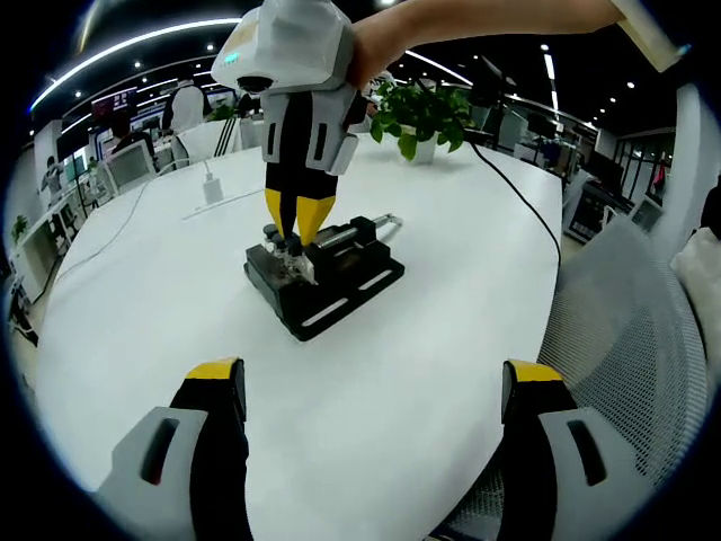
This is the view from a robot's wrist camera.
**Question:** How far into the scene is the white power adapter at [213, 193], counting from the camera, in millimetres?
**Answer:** 407 mm

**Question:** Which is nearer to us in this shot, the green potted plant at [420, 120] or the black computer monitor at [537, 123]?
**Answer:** the green potted plant

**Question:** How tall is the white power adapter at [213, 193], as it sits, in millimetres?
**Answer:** 57 mm

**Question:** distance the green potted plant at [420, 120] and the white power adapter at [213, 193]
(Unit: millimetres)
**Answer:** 619 mm

